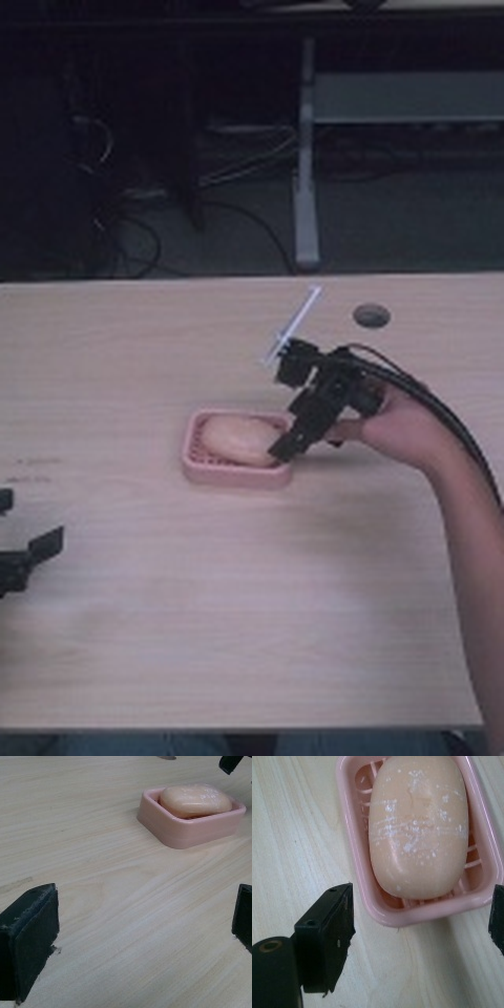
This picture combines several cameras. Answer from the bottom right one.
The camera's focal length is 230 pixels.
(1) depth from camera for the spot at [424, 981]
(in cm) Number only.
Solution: 15.0
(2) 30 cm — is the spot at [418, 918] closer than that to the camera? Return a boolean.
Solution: true
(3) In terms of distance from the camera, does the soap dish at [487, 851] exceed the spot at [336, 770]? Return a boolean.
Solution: false
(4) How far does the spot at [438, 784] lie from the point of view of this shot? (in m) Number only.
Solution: 0.121
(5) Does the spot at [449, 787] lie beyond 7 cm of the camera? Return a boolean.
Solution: true
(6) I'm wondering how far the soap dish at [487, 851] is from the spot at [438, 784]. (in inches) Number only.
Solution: 1.8
